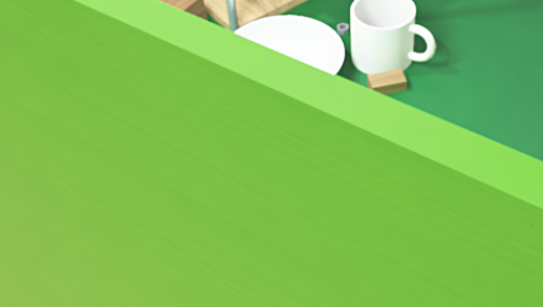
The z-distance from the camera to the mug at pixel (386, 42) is 43.3 inches.
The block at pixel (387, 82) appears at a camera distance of 43.6 inches.
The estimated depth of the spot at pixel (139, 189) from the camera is 18.7 inches.
